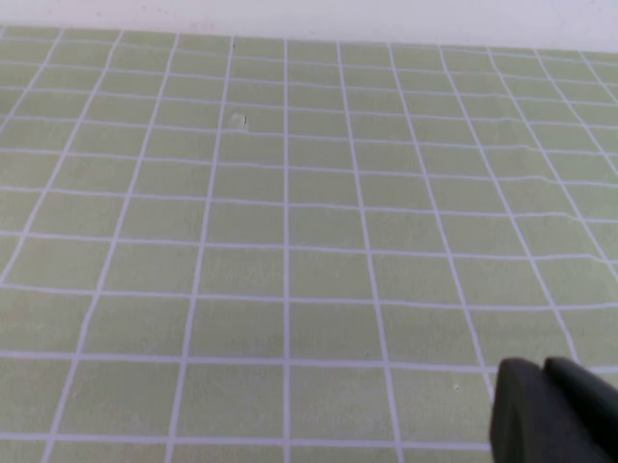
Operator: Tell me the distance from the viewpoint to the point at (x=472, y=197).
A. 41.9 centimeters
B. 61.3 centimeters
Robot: A
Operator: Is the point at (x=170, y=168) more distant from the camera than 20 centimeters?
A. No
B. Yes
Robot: B
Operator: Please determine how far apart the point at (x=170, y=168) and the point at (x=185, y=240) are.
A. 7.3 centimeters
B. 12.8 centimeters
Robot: A
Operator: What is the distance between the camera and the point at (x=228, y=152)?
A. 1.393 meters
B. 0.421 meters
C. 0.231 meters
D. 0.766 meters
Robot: B
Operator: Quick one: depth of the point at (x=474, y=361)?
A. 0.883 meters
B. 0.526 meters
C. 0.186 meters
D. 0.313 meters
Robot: D
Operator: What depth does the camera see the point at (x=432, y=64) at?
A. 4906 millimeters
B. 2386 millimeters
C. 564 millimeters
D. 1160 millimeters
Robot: C
